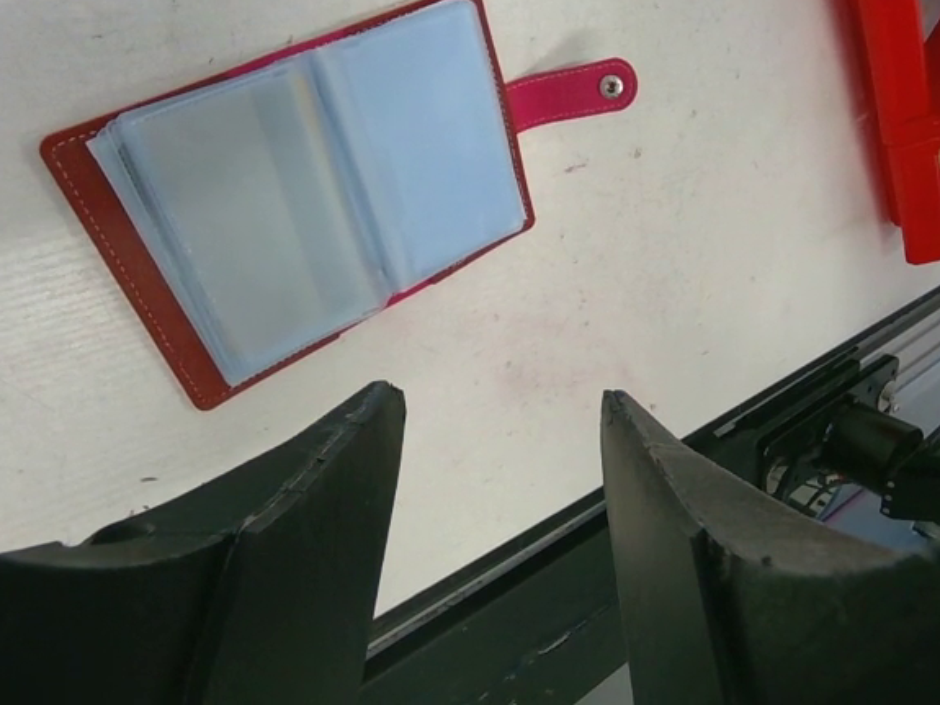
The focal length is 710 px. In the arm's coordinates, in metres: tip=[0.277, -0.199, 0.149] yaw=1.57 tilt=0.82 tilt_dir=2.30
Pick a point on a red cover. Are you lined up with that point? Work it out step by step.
Red cover: at (563, 95)
Where the gripper would land if lowered vertically: (265, 254)
Error right in the picture ≈ 0.126 m
Error up in the picture ≈ 0.050 m
Picture right, in the arm's axes = (cos(yaw), sin(yaw)) = (cos(1.57), sin(1.57)) = (0.001, 1.000)
Picture up, in the arm's axes = (-sin(yaw), cos(yaw)) = (-1.000, 0.001)
Move = error right · picture right + error up · picture up = 0.126 · (0.001, 1.000) + 0.050 · (-1.000, 0.001) = (-0.050, 0.126) m
Target = tip + move = (0.277, -0.199) + (-0.050, 0.126) = (0.227, -0.073) m
Distance to move = √((-0.050)² + 0.126²) = 0.136 m
Lined up (within 0.02 m)? 0.136 ≥ 0.02, so no
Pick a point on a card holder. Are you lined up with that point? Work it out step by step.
Card holder: at (303, 185)
Where the gripper would land if lowered vertically: (265, 254)
Error right in the picture ≈ 0.016 m
Error up in the picture ≈ 0.023 m
Picture right, in the arm's axes = (cos(yaw), sin(yaw)) = (cos(1.57), sin(1.57)) = (0.001, 1.000)
Picture up, in the arm's axes = (-sin(yaw), cos(yaw)) = (-1.000, 0.001)
Move = error right · picture right + error up · picture up = 0.016 · (0.001, 1.000) + 0.023 · (-1.000, 0.001) = (-0.023, 0.016) m
Target = tip + move = (0.277, -0.199) + (-0.023, 0.016) = (0.254, -0.183) m
Distance to move = √((-0.023)² + 0.016²) = 0.028 m
Lined up (within 0.02 m)? 0.028 ≥ 0.02, so no
